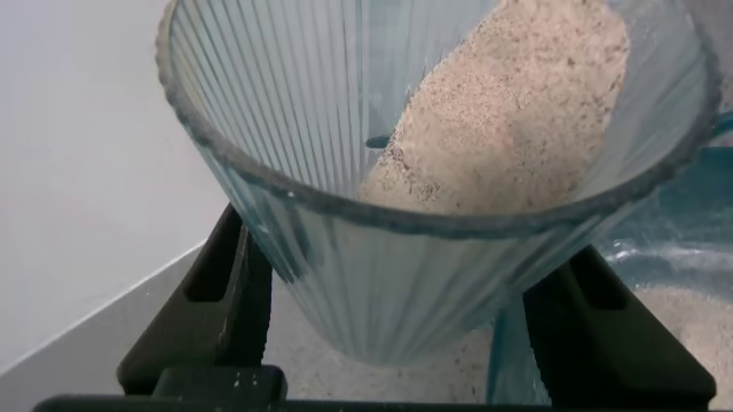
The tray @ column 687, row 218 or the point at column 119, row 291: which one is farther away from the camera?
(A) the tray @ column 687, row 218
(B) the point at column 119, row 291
B
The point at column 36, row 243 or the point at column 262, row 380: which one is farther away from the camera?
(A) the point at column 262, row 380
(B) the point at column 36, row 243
B
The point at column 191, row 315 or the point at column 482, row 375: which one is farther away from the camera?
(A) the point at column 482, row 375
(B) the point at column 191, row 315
A
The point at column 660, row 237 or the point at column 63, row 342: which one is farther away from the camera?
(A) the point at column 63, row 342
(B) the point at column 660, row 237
A
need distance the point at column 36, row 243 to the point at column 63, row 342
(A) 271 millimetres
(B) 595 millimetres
A
